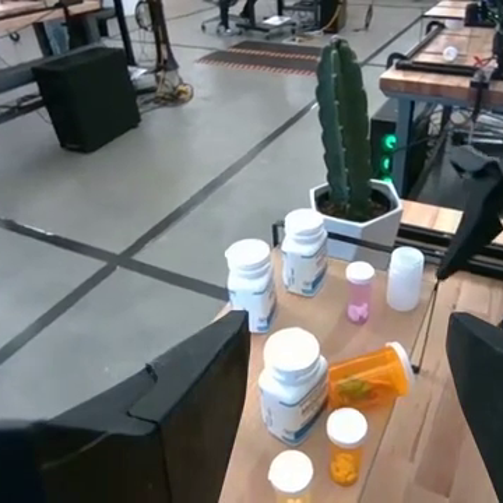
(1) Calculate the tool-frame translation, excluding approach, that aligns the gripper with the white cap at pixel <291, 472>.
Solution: 1.0 in left / 6.4 in down
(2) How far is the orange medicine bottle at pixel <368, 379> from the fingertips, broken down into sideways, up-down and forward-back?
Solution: 1.2 in right / 6.3 in down / 8.2 in forward
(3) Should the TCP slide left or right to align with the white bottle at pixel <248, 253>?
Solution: left
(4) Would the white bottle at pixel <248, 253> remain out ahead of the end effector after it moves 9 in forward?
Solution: yes
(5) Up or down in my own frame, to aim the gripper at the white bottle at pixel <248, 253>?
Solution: down
